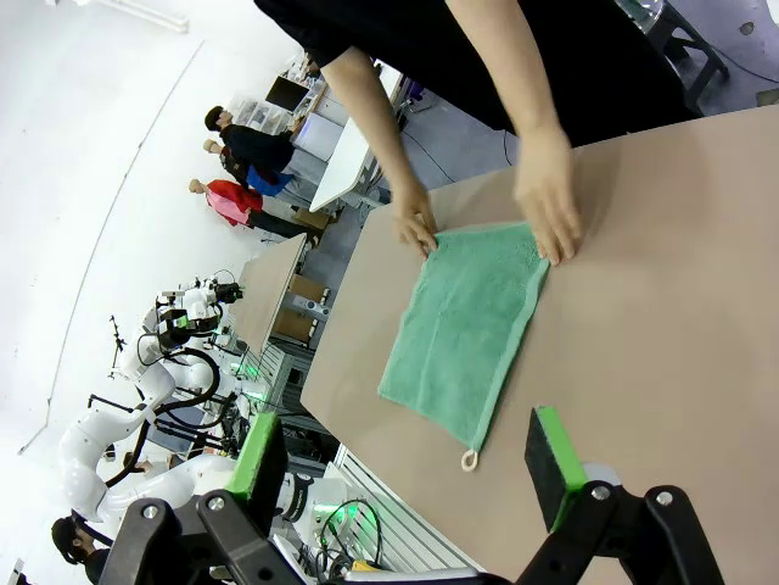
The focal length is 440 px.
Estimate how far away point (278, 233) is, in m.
5.10
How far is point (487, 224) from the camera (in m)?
0.74
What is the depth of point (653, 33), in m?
1.06
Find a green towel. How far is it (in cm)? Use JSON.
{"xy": [475, 297], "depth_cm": 70.0}
